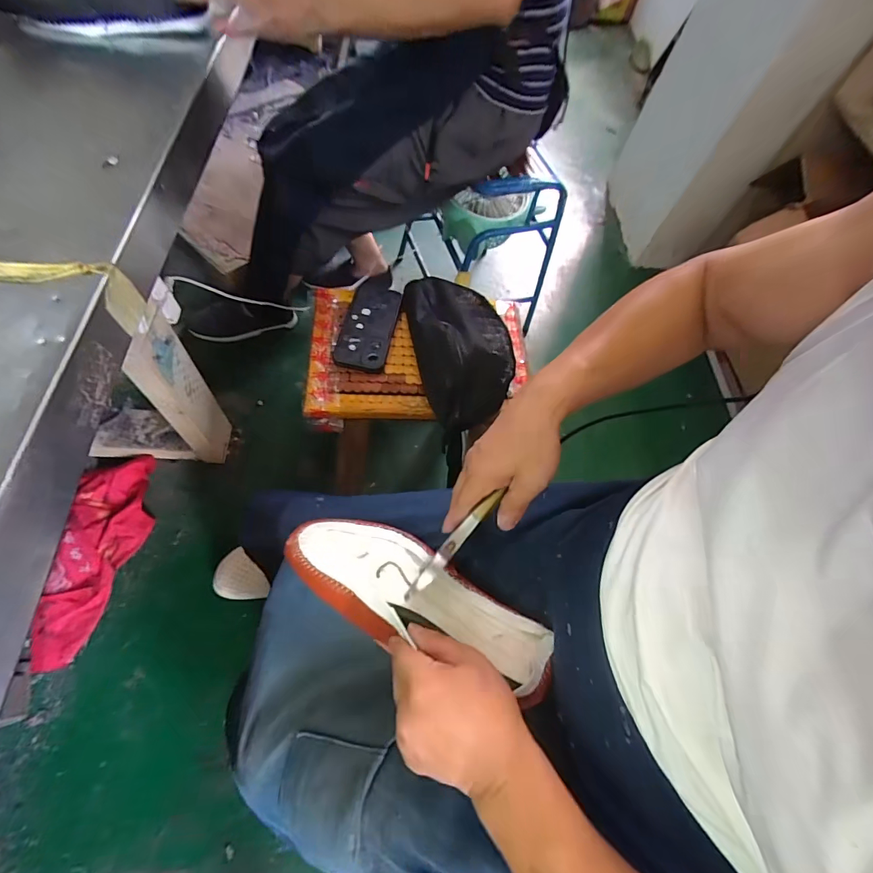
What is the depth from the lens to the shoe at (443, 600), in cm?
38.5
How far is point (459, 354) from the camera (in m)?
0.617
